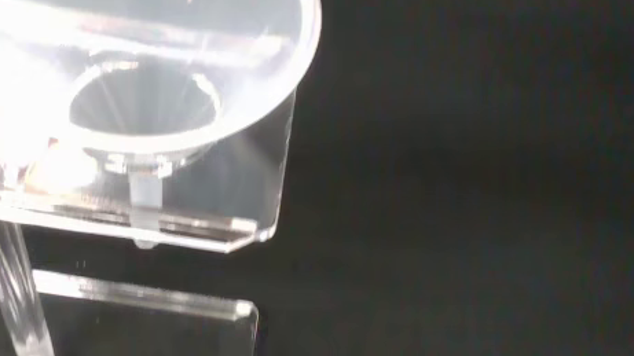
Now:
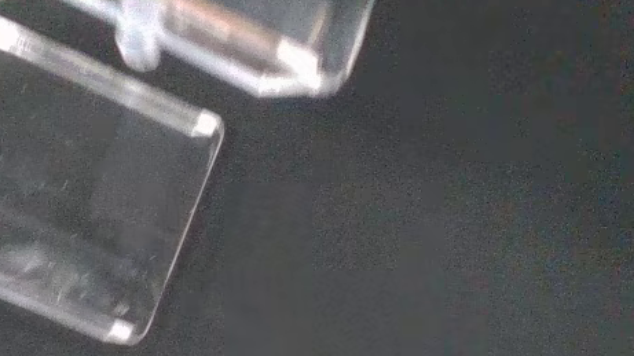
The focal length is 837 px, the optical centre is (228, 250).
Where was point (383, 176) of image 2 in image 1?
[404, 315]
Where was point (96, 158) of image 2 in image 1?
out of view
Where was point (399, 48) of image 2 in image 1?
[391, 212]
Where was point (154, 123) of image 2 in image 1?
[204, 319]
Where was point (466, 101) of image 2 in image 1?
[460, 238]
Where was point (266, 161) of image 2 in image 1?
[301, 327]
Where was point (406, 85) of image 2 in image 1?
[404, 239]
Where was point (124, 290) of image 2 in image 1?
out of view
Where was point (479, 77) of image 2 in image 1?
[465, 217]
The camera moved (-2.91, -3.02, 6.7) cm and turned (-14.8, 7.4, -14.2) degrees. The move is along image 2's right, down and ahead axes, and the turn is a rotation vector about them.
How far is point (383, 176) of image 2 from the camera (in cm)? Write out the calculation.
In image 1: (404, 315)
Lens distortion: small
Corrected for the turn = (404, 315) rotated by (14.8, -7.4, 14.2) degrees = (301, 128)
Parallax in x = 301 − 383 = -82 px
Pixels from centre = 301 − 228 = 73 px
Depth = (focal length × move right − pixels from centre × move ahead) ÷ parallax = (837 × (-2.91) − 73 × 6.7) ÷ (-82) = (-2435.67 − 489.1) ÷ (-82) = -2924.77 ÷ (-82) = 35.7 cm
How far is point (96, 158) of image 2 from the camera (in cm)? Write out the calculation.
In image 1: out of view, so can't triangulate
Depth by eye ≈ 32.3 cm
